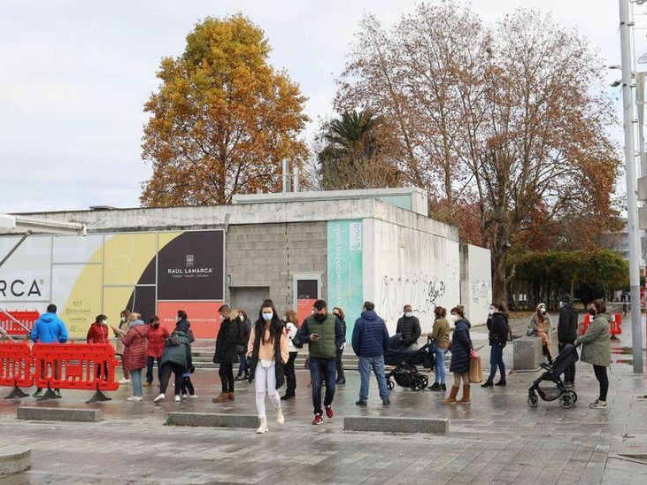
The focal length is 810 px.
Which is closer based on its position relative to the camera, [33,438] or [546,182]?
[33,438]

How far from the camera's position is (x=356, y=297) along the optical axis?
79.0ft

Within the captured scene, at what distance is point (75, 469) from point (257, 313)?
17386 mm

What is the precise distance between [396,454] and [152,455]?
2552 mm

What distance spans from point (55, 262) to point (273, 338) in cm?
1897

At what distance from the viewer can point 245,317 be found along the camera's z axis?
15181mm

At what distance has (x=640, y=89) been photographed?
20004 mm

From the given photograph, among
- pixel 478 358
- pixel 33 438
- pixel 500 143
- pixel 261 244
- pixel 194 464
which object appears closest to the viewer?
pixel 194 464

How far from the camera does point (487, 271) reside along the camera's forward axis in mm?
38954

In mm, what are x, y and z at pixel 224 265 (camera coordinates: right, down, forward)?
(-3084, 702, 25427)

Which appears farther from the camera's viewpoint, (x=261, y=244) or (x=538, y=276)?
(x=538, y=276)

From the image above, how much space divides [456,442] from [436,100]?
2910cm

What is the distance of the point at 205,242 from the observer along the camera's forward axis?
25.7 meters

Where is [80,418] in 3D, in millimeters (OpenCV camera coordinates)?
(-3394, 2461, 11500)

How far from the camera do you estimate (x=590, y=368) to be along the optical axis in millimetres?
18320

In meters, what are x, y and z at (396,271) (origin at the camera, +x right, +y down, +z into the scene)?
(2.34, 0.92, 26.04)

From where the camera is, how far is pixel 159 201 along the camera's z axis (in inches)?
1503

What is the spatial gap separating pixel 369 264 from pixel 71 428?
14.1 metres

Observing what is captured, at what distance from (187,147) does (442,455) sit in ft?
102

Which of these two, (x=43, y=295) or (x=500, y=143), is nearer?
(x=43, y=295)

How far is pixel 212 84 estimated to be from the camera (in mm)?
37650

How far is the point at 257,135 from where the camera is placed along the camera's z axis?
123ft

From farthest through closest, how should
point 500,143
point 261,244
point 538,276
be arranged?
point 538,276
point 500,143
point 261,244
